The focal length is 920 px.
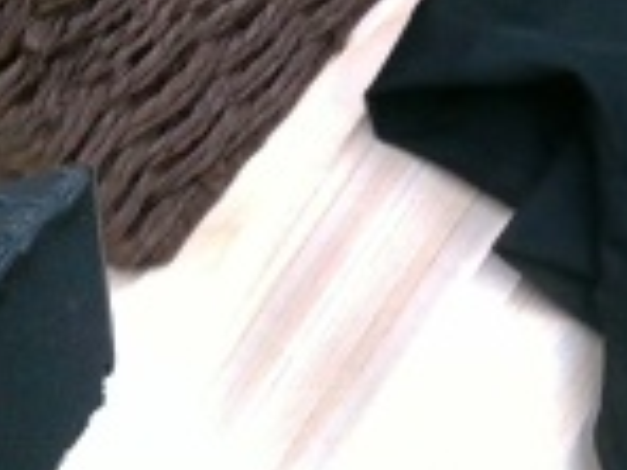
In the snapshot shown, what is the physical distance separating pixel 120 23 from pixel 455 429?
0.365ft

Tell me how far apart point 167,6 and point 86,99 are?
0.083ft

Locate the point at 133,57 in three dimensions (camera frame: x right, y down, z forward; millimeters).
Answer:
(-37, -37, 193)

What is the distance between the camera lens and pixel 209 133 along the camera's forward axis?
0.226 m

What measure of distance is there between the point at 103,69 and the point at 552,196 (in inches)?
3.99

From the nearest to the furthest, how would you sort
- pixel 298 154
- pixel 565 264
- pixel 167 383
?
pixel 565 264 < pixel 167 383 < pixel 298 154

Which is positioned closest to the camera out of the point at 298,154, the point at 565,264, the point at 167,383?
the point at 565,264

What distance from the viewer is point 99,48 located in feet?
0.601

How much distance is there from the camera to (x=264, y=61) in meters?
0.228

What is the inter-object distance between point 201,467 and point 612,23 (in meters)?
0.143

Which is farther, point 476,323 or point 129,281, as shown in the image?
point 129,281

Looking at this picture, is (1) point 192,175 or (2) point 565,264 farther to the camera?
(1) point 192,175

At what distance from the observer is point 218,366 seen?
223mm

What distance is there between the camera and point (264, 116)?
0.239 m

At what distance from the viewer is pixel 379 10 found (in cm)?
26.1

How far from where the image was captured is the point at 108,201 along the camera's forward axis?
20.8 centimetres

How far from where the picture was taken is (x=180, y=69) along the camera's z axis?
0.676ft

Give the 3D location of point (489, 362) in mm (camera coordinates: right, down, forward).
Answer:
(40, 29, 209)

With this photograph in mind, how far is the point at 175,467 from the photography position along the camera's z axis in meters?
0.214

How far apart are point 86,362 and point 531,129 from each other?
5.79 inches

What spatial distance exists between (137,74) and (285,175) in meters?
0.059

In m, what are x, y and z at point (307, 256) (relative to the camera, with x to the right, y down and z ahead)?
(-0.001, 0.005, 0.231)
